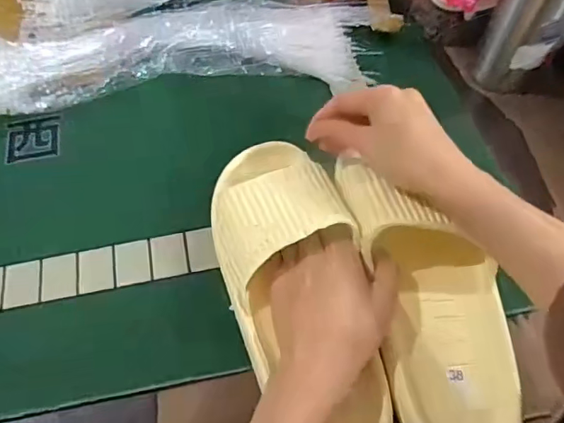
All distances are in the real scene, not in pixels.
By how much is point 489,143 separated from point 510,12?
121mm

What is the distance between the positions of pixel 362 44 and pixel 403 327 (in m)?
0.307

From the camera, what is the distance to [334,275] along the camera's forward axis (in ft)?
1.110

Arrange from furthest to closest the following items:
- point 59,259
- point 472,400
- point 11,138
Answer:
point 11,138 > point 59,259 > point 472,400

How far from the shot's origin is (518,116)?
505 millimetres

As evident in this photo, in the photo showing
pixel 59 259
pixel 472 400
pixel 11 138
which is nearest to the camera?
pixel 472 400

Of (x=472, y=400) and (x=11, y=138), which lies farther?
(x=11, y=138)

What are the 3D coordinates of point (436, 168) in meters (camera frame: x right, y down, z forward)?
(0.103, -0.030, 0.348)

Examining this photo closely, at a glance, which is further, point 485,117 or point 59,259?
point 485,117

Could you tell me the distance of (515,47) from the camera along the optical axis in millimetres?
487

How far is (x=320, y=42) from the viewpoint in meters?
0.528

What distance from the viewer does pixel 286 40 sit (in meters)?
0.526

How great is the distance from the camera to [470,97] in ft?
1.707

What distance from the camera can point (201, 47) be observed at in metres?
0.526

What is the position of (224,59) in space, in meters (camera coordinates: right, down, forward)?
(-0.062, -0.164, 0.526)

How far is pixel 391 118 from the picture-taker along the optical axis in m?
0.373

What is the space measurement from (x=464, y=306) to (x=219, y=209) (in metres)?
0.206

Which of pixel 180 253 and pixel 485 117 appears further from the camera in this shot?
pixel 485 117

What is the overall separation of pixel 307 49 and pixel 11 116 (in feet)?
1.034

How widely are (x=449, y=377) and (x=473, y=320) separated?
0.154 ft

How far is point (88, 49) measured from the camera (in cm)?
52.4

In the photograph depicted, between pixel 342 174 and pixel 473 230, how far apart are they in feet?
0.469

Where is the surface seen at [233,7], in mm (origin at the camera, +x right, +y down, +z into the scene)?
(-52, -221, 527)
